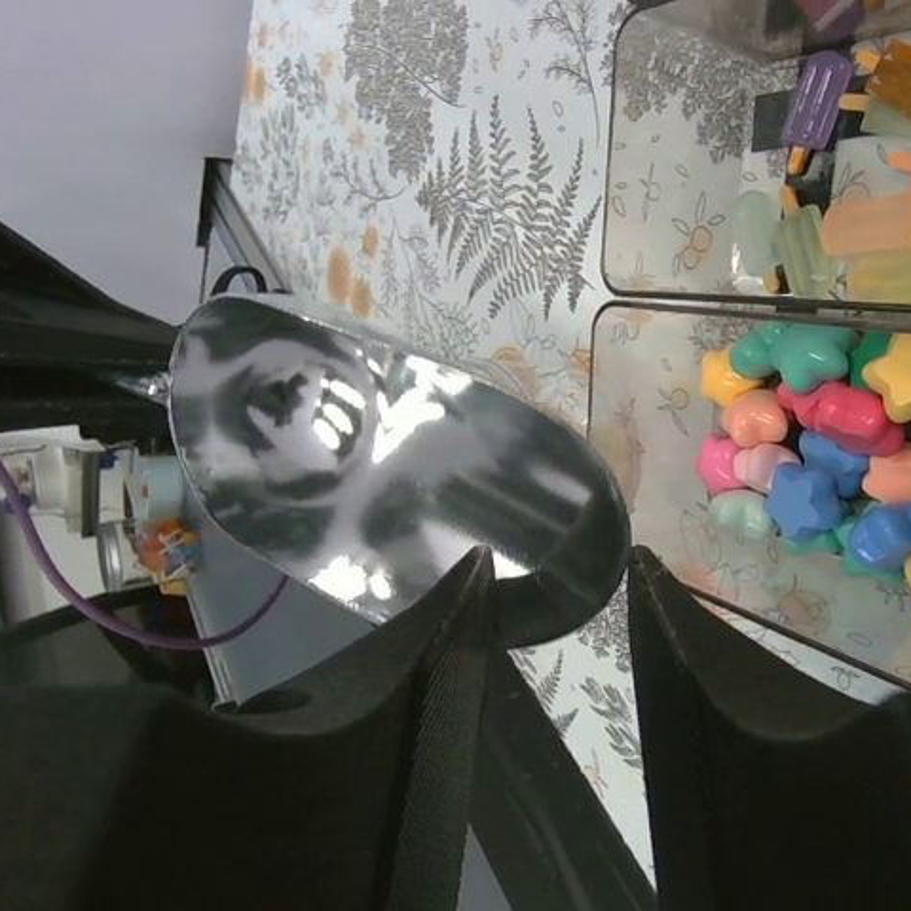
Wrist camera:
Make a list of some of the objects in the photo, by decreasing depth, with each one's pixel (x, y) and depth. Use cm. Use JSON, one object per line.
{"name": "colorful star bead", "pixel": [720, 382], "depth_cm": 24.8}
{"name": "colorful star bead", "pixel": [743, 513], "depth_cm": 24.1}
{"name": "colorful star bead", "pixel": [752, 357], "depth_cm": 23.1}
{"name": "popsicle charm", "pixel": [824, 78], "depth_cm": 22.0}
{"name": "colorful star bead", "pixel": [805, 501], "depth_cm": 21.2}
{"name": "colorful star bead", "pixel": [807, 355], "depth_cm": 21.1}

